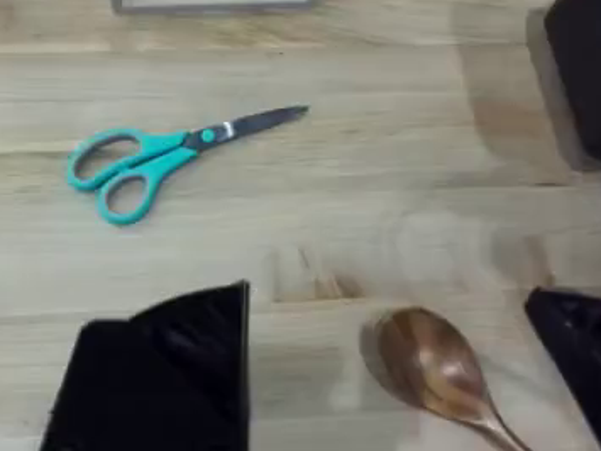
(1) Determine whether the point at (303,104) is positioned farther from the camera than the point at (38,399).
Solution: yes
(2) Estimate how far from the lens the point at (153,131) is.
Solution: approximately 52.4 centimetres
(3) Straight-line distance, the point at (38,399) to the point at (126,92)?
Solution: approximately 26.4 centimetres
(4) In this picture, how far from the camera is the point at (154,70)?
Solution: approximately 53.9 centimetres
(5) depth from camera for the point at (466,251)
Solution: approximately 53.4 centimetres
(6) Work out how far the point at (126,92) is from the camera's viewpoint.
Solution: approximately 53.0 centimetres
